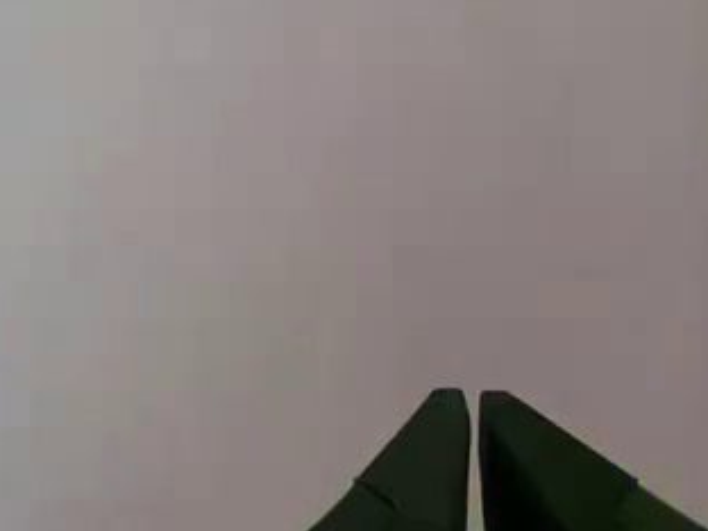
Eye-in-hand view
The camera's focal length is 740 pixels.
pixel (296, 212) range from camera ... 17.9 centimeters
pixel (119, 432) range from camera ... 18.7 centimeters
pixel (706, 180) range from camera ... 16.2 centimeters
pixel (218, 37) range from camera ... 18.2 centimeters
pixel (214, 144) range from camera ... 18.3 centimeters
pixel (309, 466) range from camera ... 17.8 centimeters
